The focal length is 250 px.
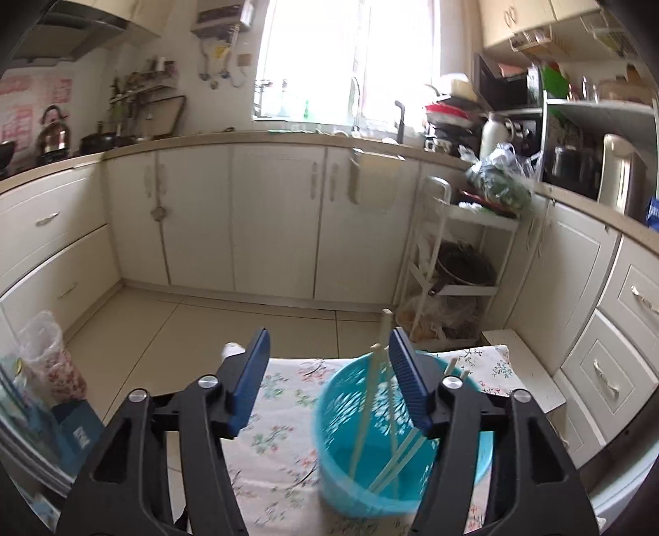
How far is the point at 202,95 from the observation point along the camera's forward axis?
1152mm

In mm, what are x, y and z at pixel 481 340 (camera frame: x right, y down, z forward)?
(526, 248, 726)

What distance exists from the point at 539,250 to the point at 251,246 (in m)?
1.135

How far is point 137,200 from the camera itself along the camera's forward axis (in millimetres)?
918

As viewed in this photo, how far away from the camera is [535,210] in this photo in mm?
659

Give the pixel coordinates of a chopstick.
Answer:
(373,386)

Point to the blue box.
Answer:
[78,431]

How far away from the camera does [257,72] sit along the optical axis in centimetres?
113.9

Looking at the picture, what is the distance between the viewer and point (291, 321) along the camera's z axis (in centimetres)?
112.9

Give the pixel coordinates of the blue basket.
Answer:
(350, 487)

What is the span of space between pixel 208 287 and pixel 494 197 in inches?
49.98

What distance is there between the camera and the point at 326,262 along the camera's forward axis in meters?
1.087

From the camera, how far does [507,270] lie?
0.828 meters

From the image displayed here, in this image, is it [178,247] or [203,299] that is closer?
[178,247]

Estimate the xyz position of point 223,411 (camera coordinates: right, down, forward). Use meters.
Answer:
(-0.032, 0.045, 0.066)

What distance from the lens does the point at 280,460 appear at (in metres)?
0.224

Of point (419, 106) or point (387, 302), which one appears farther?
point (419, 106)

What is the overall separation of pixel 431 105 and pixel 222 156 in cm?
102.1

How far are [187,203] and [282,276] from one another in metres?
0.537

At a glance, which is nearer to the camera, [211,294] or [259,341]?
[259,341]
